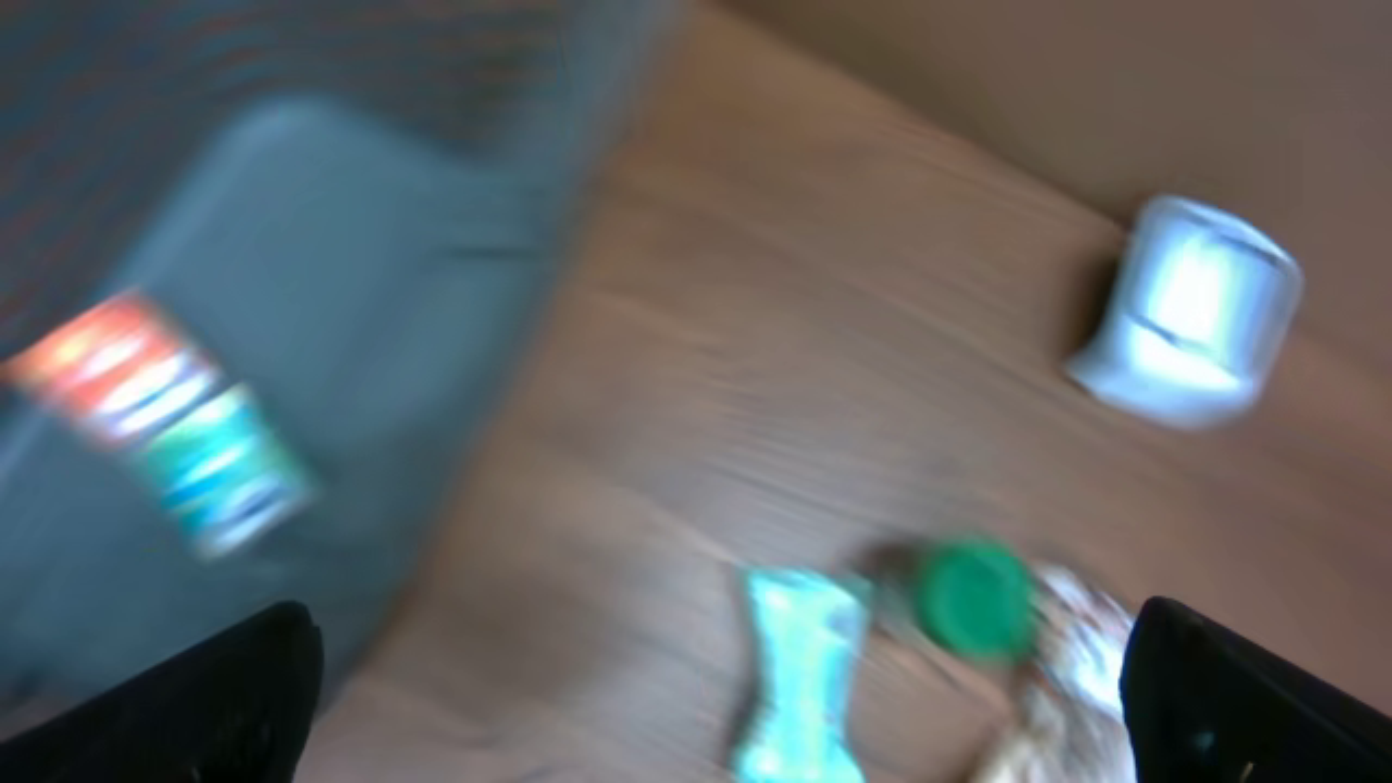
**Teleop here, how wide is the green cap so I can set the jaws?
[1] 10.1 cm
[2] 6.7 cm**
[2]

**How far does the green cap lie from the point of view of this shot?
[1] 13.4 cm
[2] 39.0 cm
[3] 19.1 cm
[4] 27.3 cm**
[2]

